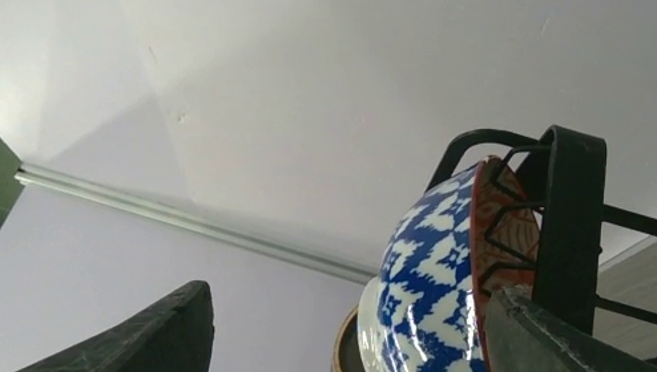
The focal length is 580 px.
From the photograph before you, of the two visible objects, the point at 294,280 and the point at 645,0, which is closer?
the point at 645,0

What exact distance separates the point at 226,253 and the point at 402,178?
45.7 cm

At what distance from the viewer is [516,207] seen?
0.18 meters

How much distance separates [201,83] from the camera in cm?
64.3

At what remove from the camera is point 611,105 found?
469mm

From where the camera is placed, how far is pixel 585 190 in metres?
0.18

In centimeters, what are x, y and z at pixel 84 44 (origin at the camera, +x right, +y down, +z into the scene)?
(-26.4, -15.3, 64.9)

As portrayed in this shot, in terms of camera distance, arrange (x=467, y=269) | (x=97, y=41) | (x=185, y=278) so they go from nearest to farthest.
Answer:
(x=467, y=269) < (x=97, y=41) < (x=185, y=278)

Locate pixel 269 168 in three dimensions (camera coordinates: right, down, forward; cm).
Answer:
(-7.8, -2.3, 77.7)

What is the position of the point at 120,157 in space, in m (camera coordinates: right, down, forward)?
(-0.315, -0.042, 0.896)

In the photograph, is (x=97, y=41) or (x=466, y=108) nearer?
(x=466, y=108)

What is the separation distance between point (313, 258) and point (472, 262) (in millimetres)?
876

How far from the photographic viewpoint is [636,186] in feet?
1.82

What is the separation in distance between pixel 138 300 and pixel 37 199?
0.26 metres

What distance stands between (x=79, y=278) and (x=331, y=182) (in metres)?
0.52

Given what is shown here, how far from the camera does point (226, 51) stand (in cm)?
57.8

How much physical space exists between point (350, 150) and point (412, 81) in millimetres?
160

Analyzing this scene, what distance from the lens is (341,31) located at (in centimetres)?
49.9

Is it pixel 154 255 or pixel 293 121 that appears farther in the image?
pixel 154 255

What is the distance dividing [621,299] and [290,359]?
1.839ft

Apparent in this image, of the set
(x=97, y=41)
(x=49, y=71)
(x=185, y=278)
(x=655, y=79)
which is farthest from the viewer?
(x=185, y=278)

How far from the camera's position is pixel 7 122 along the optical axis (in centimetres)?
91.0

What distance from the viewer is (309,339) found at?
99.3 centimetres
